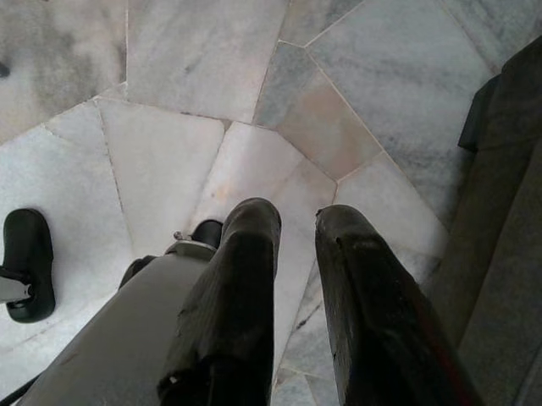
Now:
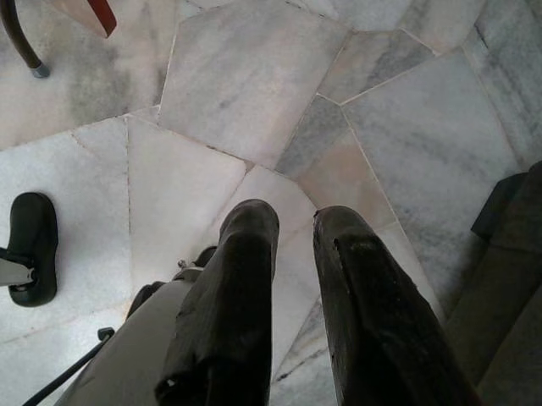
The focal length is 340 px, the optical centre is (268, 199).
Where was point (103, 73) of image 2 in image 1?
[64, 60]
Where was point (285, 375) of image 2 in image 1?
[304, 321]
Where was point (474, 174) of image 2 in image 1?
[450, 90]
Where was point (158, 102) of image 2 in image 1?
[124, 79]
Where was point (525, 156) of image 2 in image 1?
[497, 63]
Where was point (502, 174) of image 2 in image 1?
[478, 85]
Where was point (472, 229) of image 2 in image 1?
[459, 144]
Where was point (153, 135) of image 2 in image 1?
[126, 112]
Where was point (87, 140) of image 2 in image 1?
[62, 129]
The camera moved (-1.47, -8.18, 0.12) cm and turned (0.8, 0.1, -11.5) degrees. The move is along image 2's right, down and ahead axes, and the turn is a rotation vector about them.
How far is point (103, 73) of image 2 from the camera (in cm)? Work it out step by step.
Match in image 1: (64, 60)
Lens distortion: small
With the camera's turn undone = (64, 60) rotated by (-0.8, -0.1, 11.5) degrees = (96, 28)
Shift in y = 28 - 73 = -45 px
Pixels from centre = 28 - 199 = -171 px
Depth = (focal length * move down - pixels from centre * move ahead) / shift = (340 * (-8.18) - (-171) * 0.12) / (-45) = (-2781.2 - (-20.52)) / (-45) = -2760.68 / (-45) = 61.3 cm
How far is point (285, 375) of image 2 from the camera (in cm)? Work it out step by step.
Match in image 1: (304, 321)
Lens distortion: small
With the camera's turn undone = (304, 321) rotated by (-0.8, -0.1, 11.5) degrees = (278, 331)
Shift in y = 331 - 375 = -44 px
Pixels from centre = 331 - 199 = 132 px
Depth = (focal length * move down - pixels from centre * move ahead) / shift = (340 * (-8.18) - 132 * 0.12) / (-44) = (-2781.2 - 15.84) / (-44) = -2797.04 / (-44) = 63.6 cm
